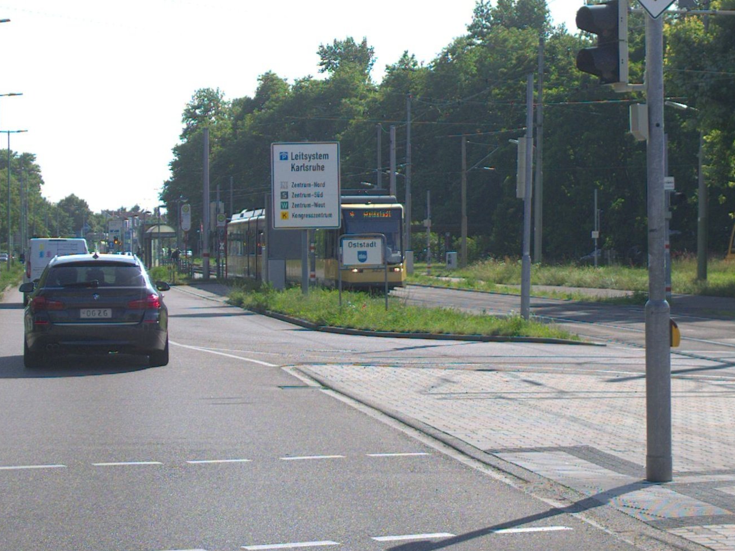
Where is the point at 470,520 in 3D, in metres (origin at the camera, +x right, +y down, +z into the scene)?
(0.57, 1.35, 10.83)

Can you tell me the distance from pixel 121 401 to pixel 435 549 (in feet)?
31.9

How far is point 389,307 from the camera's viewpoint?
4326 cm

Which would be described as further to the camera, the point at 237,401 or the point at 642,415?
the point at 237,401

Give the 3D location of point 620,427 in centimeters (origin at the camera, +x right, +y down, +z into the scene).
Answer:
(216, 129, 1662)

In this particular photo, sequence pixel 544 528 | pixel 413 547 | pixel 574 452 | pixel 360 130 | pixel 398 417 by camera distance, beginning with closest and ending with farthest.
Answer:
pixel 413 547 → pixel 544 528 → pixel 574 452 → pixel 398 417 → pixel 360 130

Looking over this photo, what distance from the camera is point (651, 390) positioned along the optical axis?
69.5 feet

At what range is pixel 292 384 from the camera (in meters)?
21.9

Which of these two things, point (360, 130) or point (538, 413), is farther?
point (360, 130)

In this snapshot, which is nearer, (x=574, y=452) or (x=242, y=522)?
(x=242, y=522)

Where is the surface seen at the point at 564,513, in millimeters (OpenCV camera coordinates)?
(1117, 1345, 11067)

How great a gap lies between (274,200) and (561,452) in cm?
3977

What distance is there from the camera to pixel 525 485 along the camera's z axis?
12.5 m

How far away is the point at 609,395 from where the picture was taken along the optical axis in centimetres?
2035

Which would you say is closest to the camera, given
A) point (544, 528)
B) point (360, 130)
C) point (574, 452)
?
point (544, 528)

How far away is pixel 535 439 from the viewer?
15597 mm

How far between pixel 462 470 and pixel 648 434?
129 inches

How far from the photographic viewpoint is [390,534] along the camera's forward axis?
33.6 feet

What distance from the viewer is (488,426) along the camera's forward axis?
1656 centimetres

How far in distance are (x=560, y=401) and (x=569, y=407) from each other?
0.63 meters

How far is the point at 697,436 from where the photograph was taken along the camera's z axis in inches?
628

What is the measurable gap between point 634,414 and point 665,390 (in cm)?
328

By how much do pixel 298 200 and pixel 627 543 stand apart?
44098 mm
